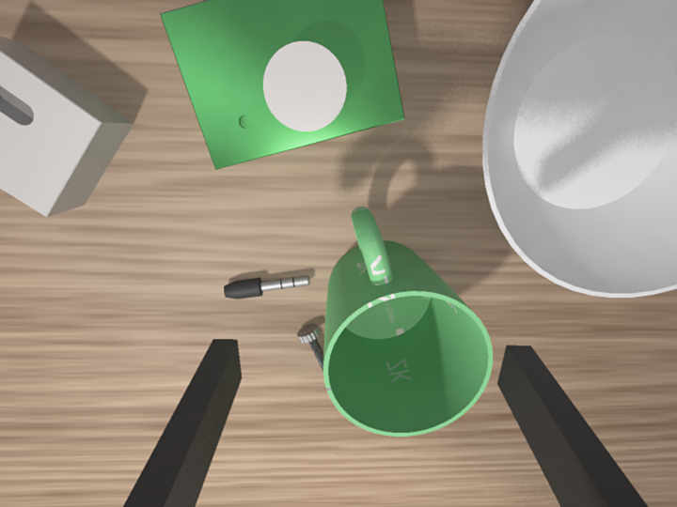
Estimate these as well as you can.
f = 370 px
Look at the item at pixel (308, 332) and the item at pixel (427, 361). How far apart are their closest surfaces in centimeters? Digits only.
1.2

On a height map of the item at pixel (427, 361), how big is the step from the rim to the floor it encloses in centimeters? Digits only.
7.5

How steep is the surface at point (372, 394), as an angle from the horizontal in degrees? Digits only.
88

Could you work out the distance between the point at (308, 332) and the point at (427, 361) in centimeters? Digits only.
7.3

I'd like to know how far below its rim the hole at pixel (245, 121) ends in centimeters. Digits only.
0.3

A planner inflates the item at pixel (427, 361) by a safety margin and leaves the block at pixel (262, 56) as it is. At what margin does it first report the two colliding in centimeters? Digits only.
3.4

